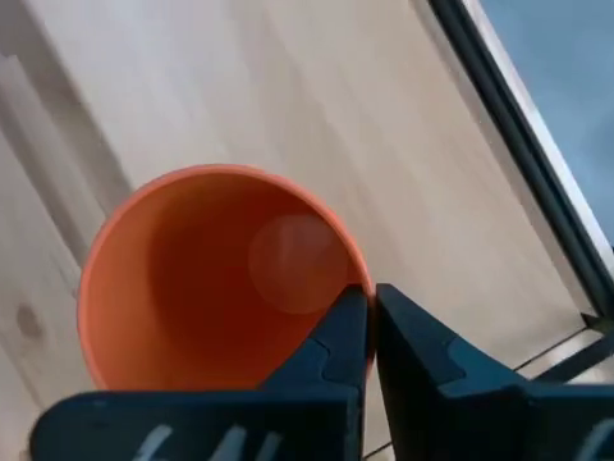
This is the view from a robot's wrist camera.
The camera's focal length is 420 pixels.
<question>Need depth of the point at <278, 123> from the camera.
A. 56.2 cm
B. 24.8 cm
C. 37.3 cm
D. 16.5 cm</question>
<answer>B.</answer>
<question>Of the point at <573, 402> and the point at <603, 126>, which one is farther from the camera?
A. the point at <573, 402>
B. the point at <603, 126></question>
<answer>B.</answer>
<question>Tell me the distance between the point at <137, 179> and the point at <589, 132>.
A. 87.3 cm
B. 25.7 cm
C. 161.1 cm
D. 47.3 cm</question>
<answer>C.</answer>
